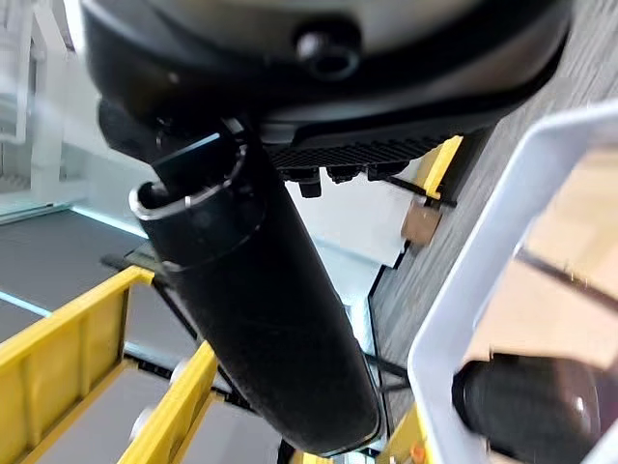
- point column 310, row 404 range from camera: 0.080 metres
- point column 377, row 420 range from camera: 0.094 metres
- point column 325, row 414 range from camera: 0.083 metres
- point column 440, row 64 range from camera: 0.049 metres
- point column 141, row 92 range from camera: 0.051 metres
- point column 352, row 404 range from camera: 0.085 metres
